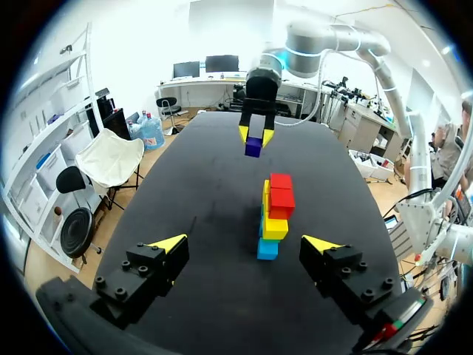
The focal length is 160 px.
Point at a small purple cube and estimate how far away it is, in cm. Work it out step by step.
Position in the image: (253, 144)
Endpoints: (252, 156), (254, 137)
Size in the image = √((254 − 252)² + (156 − 137)²) = 19 px
Real size ≈ 3.8 cm
Depth = focal length × real size ÷ size in the image = 160 × 3.8 ÷ 19 = 32.0 cm
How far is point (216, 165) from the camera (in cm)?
43.0
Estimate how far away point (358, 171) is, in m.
0.452
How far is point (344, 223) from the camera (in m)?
0.301
